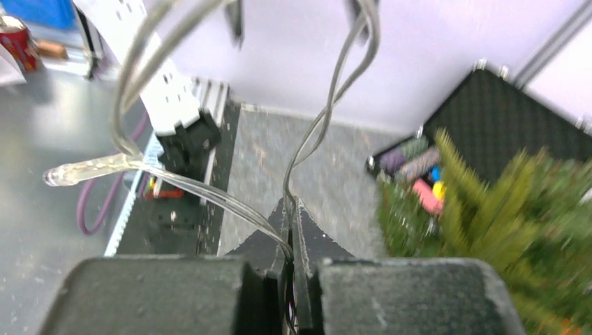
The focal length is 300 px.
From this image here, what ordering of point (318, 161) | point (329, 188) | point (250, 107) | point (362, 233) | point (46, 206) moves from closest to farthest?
point (46, 206) < point (362, 233) < point (329, 188) < point (318, 161) < point (250, 107)

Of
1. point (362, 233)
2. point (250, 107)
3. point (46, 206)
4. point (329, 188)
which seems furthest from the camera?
point (250, 107)

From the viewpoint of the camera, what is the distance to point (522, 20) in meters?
0.663

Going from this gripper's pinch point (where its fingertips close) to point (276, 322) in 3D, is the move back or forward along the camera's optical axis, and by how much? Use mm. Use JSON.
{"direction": "back", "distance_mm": 88}

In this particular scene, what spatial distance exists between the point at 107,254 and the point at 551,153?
853mm

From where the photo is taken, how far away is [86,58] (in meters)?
0.680

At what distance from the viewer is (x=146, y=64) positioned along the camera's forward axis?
0.424 metres

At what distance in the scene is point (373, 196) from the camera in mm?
646

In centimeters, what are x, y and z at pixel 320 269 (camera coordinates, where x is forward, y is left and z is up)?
(3.4, -0.3, -1.2)

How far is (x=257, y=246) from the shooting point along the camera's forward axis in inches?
3.37

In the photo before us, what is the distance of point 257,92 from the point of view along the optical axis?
0.786 metres

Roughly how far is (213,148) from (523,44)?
2.473ft

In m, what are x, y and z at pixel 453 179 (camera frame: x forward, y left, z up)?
(0.245, -0.130, -0.008)

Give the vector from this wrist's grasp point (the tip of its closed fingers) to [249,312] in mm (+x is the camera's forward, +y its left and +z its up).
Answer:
(-110, 5, -2)

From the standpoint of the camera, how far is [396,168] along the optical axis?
66.8 cm

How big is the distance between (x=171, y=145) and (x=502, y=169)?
702mm

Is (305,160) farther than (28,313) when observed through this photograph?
Yes

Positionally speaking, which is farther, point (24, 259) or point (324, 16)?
point (324, 16)

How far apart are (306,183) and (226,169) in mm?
163

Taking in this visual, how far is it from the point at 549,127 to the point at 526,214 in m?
0.586

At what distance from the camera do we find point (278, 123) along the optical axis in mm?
724

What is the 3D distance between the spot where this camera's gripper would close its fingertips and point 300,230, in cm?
5.1

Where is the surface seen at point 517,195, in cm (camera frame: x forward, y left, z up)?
(19.0, -14.2, -1.7)

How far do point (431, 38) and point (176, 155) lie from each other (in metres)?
0.615

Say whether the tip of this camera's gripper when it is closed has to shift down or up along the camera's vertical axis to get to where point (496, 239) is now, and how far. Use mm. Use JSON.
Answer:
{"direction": "down", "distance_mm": 32}

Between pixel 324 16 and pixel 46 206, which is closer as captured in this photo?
pixel 46 206

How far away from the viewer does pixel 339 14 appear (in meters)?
0.643
